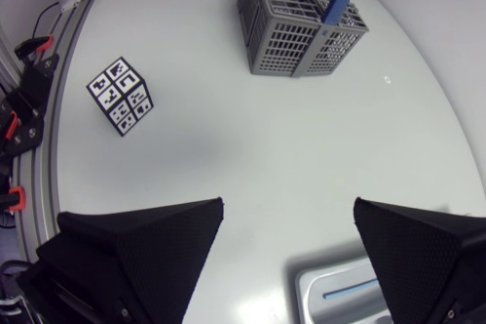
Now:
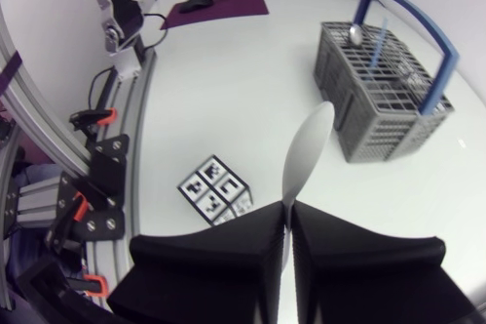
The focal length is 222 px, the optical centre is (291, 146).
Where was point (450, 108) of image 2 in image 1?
[364, 28]
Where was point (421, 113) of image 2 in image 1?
[323, 21]
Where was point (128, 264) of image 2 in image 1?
[41, 168]
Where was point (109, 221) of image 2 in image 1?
[31, 130]
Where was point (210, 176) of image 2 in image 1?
[115, 73]
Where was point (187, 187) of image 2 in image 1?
[94, 85]
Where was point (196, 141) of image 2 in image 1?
[115, 56]
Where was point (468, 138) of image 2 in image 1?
[396, 78]
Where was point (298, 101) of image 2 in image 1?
[215, 21]
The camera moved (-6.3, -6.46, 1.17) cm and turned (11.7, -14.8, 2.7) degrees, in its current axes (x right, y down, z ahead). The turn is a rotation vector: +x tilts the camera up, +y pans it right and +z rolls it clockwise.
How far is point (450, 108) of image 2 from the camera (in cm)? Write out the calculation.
In image 1: (364, 28)
Lens distortion: too large to triangulate
Estimated depth ~ 24.9 cm
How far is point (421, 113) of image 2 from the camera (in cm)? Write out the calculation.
In image 1: (323, 21)
Lens distortion: too large to triangulate
Estimated depth ~ 23.2 cm
